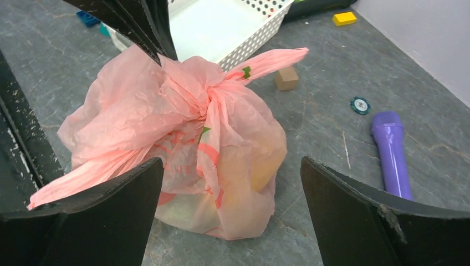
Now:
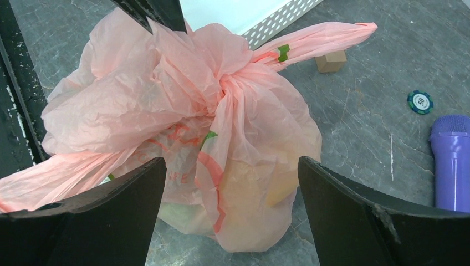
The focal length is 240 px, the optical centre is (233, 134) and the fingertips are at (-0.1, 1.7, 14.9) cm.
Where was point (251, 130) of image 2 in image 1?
[232, 123]
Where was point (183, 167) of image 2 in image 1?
[186, 160]
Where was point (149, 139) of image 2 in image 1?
[157, 143]
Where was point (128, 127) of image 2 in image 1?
[147, 128]
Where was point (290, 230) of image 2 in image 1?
[274, 221]
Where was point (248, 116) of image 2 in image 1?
[229, 113]
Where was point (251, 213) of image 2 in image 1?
[243, 186]
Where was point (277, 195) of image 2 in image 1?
[258, 180]
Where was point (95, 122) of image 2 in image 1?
[124, 126]
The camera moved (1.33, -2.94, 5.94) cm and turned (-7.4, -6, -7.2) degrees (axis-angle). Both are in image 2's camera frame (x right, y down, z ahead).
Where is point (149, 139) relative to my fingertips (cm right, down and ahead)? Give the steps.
Match in image 1: (157, 143)
Lens distortion: small
Without the rotation = (157, 143) rotated by (7.4, 6, 7.2) degrees = (185, 104)
Disparity in x = 185 - 149 = 36 px
Pixels from centre = 185 - 233 = -48 px
Depth = (focal length * move right - pixels from centre * move ahead) / disparity = (240 * 1.33 - (-48) * 5.94) / 36 = (319.2 - (-285.12)) / 36 = 604.32 / 36 = 16.8 cm
Right of the camera = (x - centre x) * depth / focal length = (149 - 233) * 16.8 / 240 = -5.9 cm
Down from the camera = (y - centre y) * depth / focal length = (139 - 134) * 16.8 / 240 = 0.3 cm
Offset = (right, down, depth) - fingertips = (-5.9, 0.3, 16.8) - (-0.1, 1.7, 14.9) = (-5.8, -1.4, 1.9) cm
If I closed now, would that point be between the fingertips? no
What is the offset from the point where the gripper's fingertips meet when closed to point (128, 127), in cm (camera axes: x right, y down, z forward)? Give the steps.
Match in image 1: (147, 128)
Lens distortion: small
Without the rotation = (147, 128) rotated by (7.4, 6, 7.2) degrees = (177, 88)
Disparity in x = 177 - 128 = 49 px
Pixels from centre = 177 - 233 = -56 px
Depth = (focal length * move right - pixels from centre * move ahead) / disparity = (240 * 1.33 - (-56) * 5.94) / 49 = (319.2 - (-332.64)) / 49 = 651.84 / 49 = 13.3 cm
Right of the camera = (x - centre x) * depth / focal length = (128 - 233) * 13.3 / 240 = -5.8 cm
Down from the camera = (y - centre y) * depth / focal length = (127 - 134) * 13.3 / 240 = -0.4 cm
Offset = (right, down, depth) - fingertips = (-5.8, -0.4, 13.3) - (-0.1, 1.7, 14.9) = (-5.7, -2.1, -1.6) cm
If I closed now, would that point be between the fingertips? no
